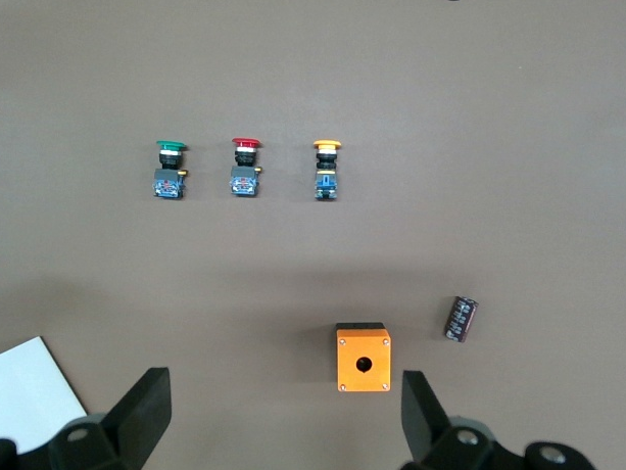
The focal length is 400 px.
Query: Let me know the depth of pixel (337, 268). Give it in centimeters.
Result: 59cm.
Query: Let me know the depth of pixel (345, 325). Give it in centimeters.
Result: 59cm.
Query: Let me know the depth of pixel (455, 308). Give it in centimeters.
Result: 58cm.
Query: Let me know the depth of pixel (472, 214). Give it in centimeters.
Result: 57cm.
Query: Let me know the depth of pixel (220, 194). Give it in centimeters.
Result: 58cm.
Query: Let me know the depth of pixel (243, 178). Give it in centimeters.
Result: 55cm.
